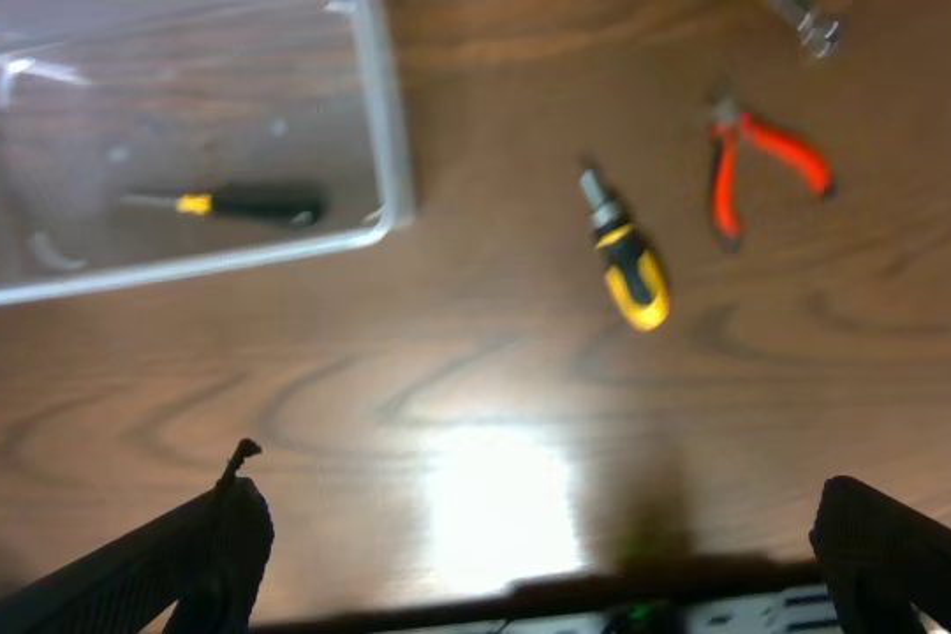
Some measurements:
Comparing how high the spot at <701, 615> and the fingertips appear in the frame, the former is lower.
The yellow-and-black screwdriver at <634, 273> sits 11.4 in from the gripper's fingertips.
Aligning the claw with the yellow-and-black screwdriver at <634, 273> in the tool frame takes 2.4 in right and 2.3 in down.
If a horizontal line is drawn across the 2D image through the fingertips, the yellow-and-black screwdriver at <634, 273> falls above it.
